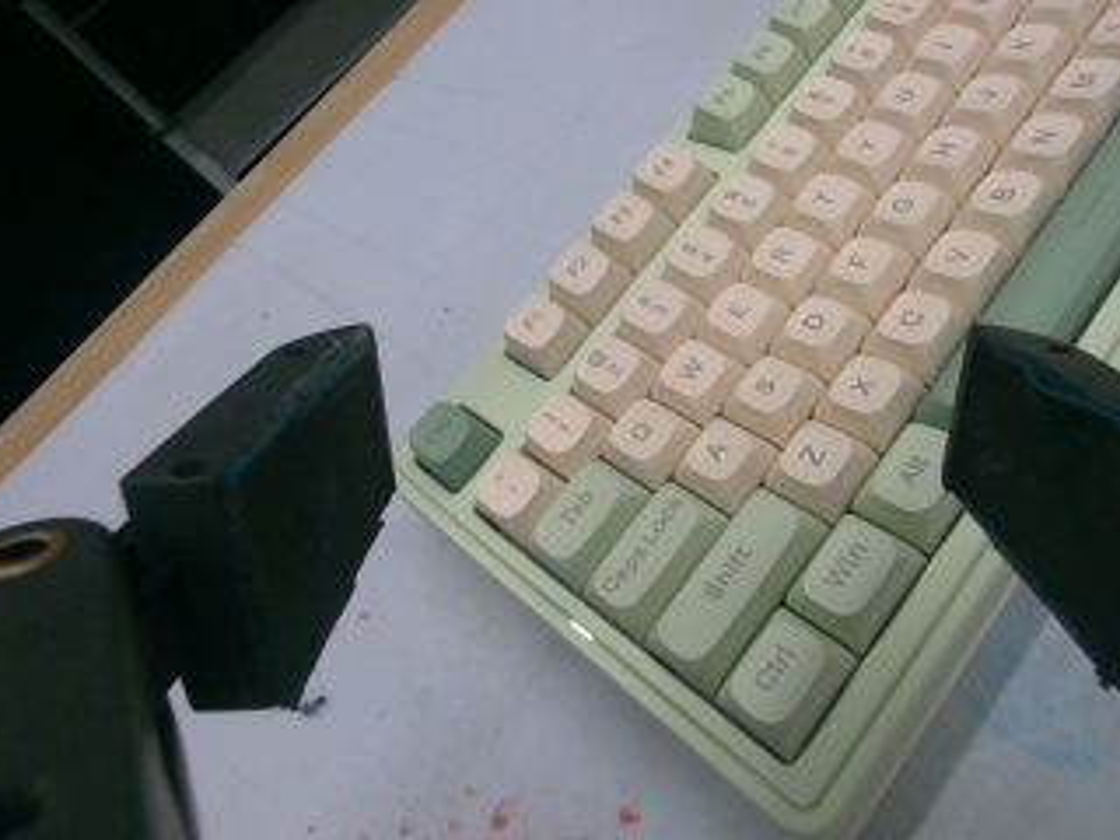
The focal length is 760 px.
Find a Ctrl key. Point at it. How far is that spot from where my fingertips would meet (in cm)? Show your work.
Where the fingertips would meet: pixel (664, 388), depth ≈ 10.8 cm
Ctrl key: pixel (785, 680), depth ≈ 13.7 cm
Forward = object depth - fingertip depth = 13.7 - 10.8 = 2.9 cm
Right of the fingertips ≈ 2.3 cm
Down from the fingertips ≈ 5.2 cm
Distance = sqrt(forward^2 + right^2 + down^2) = sqrt(2.9^2 + 2.3^2 + 5.2^2) = 6.4 cm
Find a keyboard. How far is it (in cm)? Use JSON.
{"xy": [946, 166], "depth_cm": 18.0}
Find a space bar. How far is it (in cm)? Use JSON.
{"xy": [1097, 229], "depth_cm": 15.8}
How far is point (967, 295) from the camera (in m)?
0.163
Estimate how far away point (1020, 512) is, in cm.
8.9
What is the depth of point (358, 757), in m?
0.198
